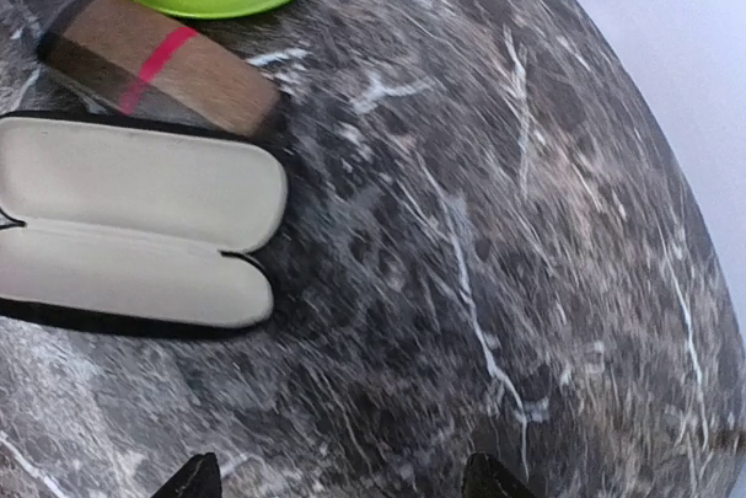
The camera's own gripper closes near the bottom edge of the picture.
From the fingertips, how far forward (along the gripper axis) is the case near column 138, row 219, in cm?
11.8 centimetres.
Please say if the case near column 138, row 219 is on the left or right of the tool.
Left.
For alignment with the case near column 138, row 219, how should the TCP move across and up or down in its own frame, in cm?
Left by 10.0 centimetres, then up by 2.5 centimetres.
